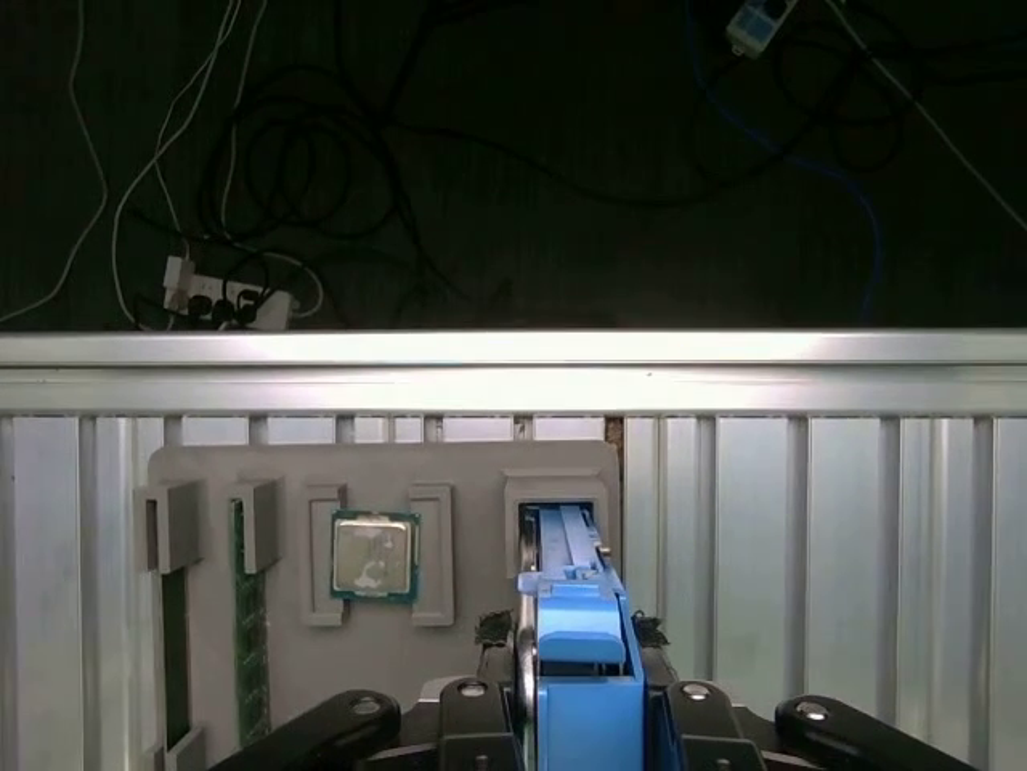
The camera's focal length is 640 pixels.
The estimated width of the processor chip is 3.5 centimeters.
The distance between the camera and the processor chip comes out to 26.3 centimeters.
